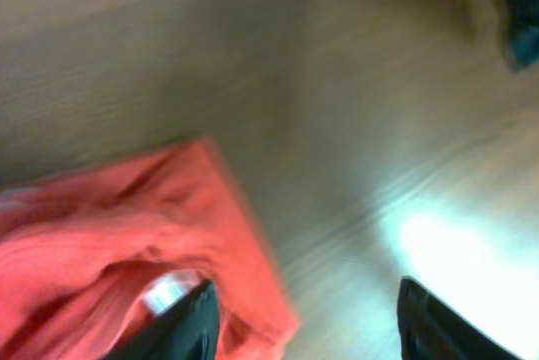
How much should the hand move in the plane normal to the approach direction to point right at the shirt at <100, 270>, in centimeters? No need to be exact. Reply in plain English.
It's 15 cm left and 9 cm down.
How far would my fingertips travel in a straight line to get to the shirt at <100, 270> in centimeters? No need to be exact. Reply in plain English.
I'd put it at 20 cm.
